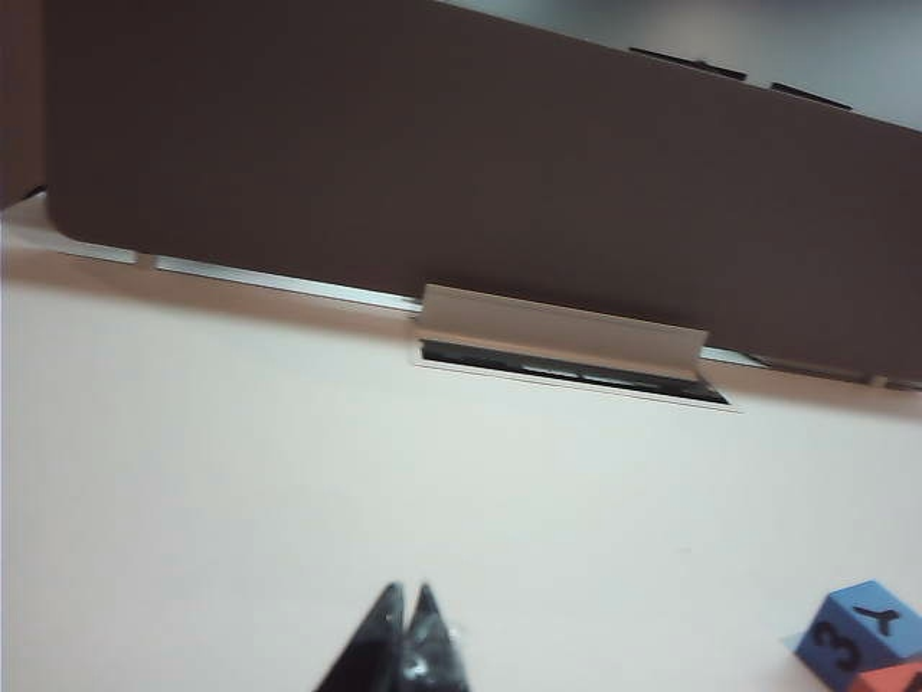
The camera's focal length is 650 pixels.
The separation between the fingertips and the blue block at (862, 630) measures 397mm.
